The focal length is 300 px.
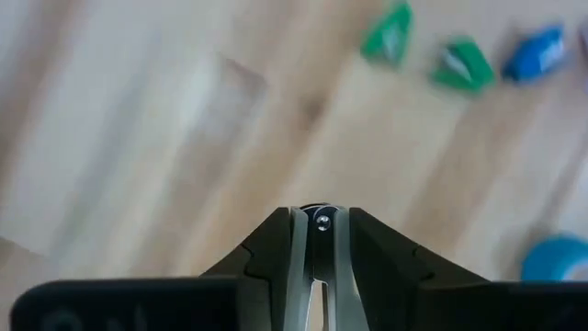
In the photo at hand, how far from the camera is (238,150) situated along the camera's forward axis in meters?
0.210

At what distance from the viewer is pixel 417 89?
0.211 metres

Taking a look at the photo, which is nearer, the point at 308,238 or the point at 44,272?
the point at 308,238

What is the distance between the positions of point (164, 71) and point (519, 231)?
284 mm

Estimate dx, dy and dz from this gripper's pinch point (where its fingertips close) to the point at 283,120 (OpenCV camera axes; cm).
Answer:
(-1.9, -5.2, 10.0)

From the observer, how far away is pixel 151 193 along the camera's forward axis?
0.210 meters

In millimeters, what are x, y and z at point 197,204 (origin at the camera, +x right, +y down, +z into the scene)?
(-70, 26, 212)

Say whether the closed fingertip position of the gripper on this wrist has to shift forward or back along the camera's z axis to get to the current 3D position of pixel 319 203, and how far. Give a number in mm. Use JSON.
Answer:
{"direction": "forward", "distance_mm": 106}

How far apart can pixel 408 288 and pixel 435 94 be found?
185 millimetres

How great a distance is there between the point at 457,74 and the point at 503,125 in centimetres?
5.7

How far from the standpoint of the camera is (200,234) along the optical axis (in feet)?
0.702

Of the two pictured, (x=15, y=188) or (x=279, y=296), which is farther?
(x=15, y=188)

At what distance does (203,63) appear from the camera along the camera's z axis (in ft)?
0.670

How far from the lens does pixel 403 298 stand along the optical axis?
0.211 ft

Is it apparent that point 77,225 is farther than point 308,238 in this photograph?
Yes

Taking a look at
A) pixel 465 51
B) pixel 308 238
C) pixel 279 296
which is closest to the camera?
pixel 279 296

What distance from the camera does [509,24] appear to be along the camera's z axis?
210mm

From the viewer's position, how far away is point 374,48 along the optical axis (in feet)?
0.634

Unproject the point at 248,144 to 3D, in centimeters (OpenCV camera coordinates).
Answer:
(-3.3, -1.7, 21.0)

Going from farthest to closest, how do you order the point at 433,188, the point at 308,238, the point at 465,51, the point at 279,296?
the point at 433,188, the point at 465,51, the point at 308,238, the point at 279,296

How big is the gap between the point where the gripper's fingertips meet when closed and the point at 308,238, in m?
0.009

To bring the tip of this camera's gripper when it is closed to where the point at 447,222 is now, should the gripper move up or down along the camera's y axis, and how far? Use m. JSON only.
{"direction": "down", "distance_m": 0.021}

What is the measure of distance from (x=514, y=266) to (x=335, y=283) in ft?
0.655

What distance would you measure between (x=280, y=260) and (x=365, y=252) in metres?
0.030

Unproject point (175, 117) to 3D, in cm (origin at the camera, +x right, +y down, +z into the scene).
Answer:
(-8.4, -3.6, 20.7)

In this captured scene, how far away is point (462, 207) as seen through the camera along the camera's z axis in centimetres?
21.9

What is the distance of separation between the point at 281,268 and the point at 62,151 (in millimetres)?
213
